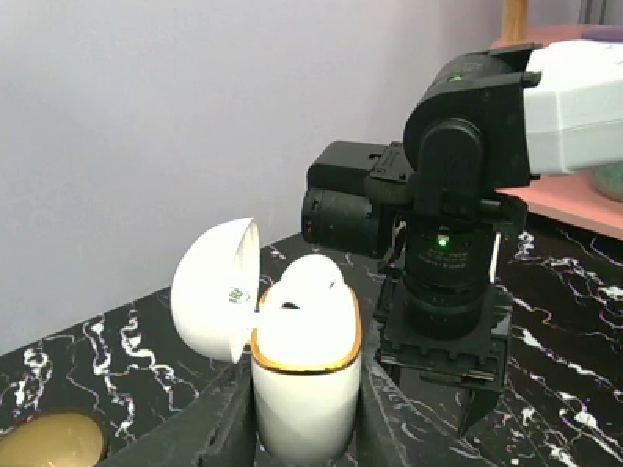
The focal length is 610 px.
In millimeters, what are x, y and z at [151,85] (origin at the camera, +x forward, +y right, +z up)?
(669, -171, 157)

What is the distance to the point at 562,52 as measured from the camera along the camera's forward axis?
0.32 m

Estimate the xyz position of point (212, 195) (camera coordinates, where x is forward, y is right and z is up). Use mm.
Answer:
(759, -121, 46)

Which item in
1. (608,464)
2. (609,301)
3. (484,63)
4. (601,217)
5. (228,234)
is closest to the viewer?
(228,234)

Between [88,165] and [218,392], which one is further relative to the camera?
[88,165]

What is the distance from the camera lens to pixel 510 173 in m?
0.33

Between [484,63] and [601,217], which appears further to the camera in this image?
[601,217]

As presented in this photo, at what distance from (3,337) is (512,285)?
58.6 centimetres

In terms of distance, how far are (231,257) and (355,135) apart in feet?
2.34

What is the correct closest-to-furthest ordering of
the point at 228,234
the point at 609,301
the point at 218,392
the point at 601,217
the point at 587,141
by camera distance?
the point at 218,392
the point at 228,234
the point at 587,141
the point at 609,301
the point at 601,217

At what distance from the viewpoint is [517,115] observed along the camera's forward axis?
310 millimetres

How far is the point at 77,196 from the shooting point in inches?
26.60

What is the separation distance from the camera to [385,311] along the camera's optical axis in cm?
47.3

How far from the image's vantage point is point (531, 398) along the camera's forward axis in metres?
0.54

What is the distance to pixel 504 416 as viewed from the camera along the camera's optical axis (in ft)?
1.74

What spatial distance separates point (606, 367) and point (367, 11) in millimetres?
491

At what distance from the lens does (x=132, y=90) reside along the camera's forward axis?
2.170ft

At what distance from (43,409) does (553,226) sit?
63.6 cm

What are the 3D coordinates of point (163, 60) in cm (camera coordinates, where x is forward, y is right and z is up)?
(66.6, -15.6, 18.2)

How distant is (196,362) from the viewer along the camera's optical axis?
64.6 cm

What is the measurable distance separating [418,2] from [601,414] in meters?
0.54

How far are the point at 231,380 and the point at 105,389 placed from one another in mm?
559

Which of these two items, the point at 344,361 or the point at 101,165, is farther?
the point at 101,165
